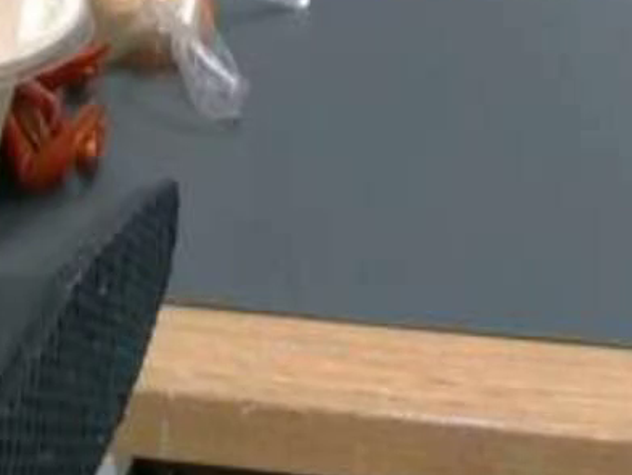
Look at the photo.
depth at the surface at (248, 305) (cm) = 28.2
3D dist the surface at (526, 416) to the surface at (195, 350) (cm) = 10.8
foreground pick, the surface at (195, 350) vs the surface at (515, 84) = surface at (195, 350)
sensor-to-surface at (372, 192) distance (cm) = 34.1
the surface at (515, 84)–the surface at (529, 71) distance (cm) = 2.0
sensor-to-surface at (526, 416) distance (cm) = 23.5
